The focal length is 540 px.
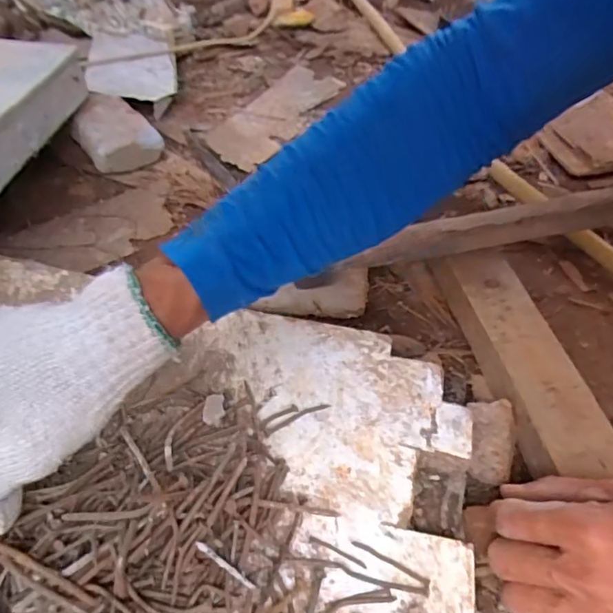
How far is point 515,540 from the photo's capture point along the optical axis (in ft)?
1.02

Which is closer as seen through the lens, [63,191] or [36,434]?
[36,434]

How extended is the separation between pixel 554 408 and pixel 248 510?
23.0cm

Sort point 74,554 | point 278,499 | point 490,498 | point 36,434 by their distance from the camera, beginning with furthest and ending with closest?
point 490,498, point 278,499, point 74,554, point 36,434

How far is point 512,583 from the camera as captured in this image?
1.009 feet

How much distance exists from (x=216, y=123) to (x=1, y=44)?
24.7cm

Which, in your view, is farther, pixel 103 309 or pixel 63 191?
pixel 63 191

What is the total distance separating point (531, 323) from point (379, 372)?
14.9cm

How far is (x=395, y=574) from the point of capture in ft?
1.01

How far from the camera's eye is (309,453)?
0.35 m

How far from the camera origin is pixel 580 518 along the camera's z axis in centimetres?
28.7

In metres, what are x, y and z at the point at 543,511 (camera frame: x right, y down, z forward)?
(0.130, 0.113, 0.301)

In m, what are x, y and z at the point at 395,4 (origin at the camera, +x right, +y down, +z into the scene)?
(0.159, -0.545, 1.034)

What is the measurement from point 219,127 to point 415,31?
1.511 feet

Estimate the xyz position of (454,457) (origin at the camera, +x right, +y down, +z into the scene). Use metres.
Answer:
(0.098, 0.101, 0.364)

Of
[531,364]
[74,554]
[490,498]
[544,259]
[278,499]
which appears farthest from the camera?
[544,259]

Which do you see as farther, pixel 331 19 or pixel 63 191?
pixel 331 19

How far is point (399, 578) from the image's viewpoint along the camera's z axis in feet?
1.00

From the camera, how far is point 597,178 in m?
0.67

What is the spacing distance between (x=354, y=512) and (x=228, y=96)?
0.60 m

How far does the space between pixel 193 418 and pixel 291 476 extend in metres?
0.08

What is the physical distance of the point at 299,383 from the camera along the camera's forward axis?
0.39 m

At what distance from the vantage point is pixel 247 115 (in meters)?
0.71
